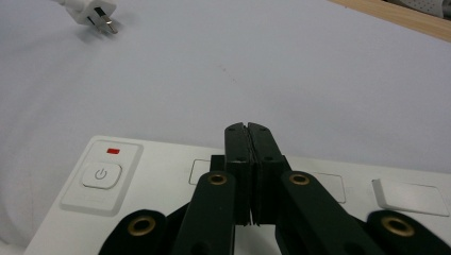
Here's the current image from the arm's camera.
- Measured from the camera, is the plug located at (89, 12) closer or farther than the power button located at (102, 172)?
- farther
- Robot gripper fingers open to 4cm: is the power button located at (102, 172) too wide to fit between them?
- no
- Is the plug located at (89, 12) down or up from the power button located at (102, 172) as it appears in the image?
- up
